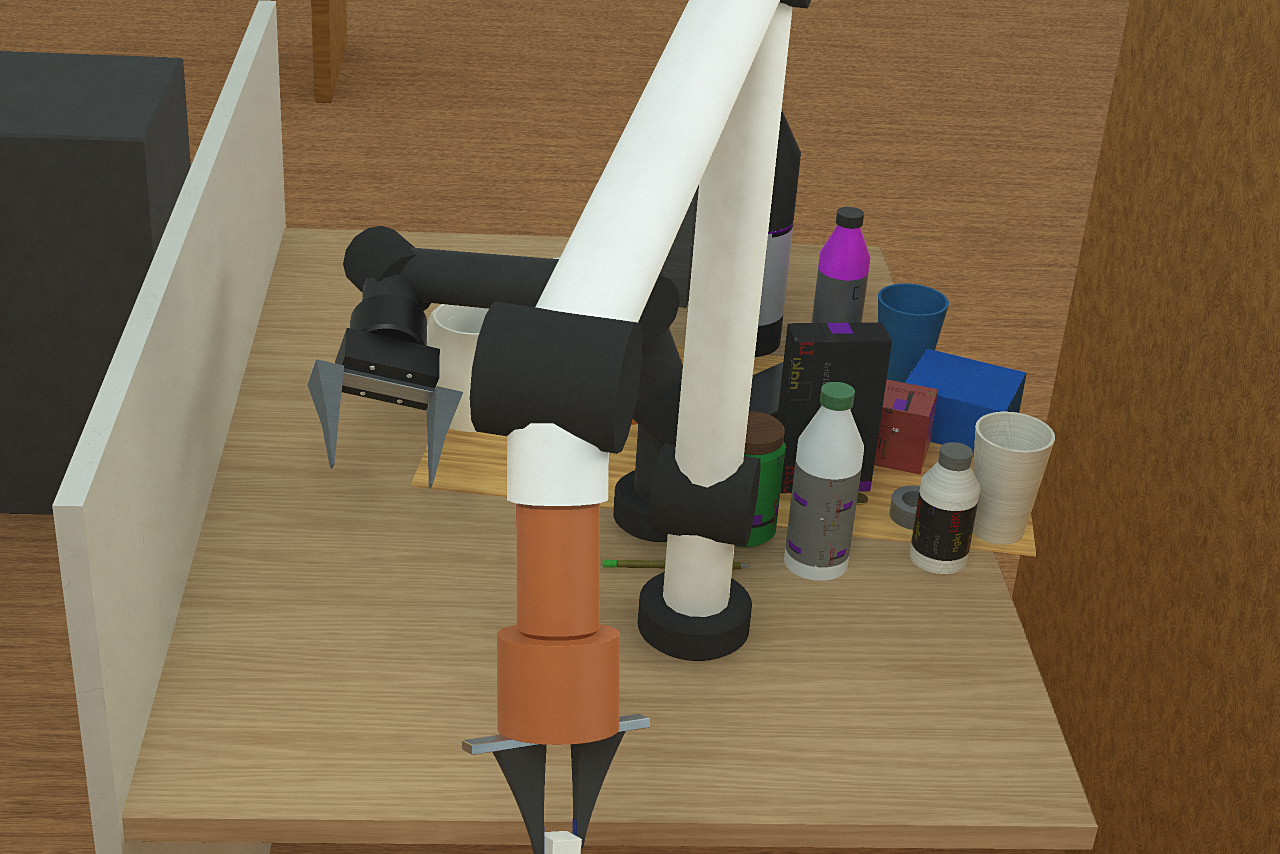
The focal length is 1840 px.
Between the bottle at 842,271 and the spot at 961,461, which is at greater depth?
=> bottle at 842,271
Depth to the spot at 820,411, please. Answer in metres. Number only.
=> 1.66
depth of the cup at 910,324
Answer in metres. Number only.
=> 2.00
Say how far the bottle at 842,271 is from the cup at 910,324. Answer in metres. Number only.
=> 0.10
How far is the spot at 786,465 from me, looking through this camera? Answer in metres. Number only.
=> 1.82
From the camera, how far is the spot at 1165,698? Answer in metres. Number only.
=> 2.05
